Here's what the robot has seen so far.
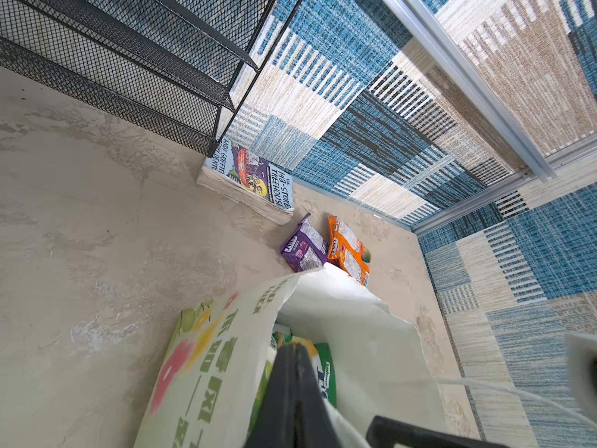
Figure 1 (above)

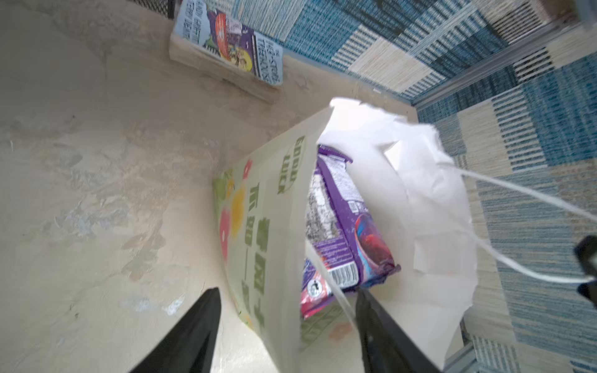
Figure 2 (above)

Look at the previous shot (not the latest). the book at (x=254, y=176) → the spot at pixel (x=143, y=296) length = 28.5 cm.
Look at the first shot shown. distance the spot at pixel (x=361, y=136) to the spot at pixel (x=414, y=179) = 25.1 cm.
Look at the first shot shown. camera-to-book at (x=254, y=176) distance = 52.0 cm.
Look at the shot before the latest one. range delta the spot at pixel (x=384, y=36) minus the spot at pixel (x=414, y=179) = -32.2 cm.
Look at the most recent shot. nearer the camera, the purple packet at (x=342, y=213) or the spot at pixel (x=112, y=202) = The purple packet at (x=342, y=213).
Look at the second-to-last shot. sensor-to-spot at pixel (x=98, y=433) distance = 26.6 cm.
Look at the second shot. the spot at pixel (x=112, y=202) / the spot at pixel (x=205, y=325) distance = 28.0 cm.
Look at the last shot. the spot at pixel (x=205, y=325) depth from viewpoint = 7.5 cm.
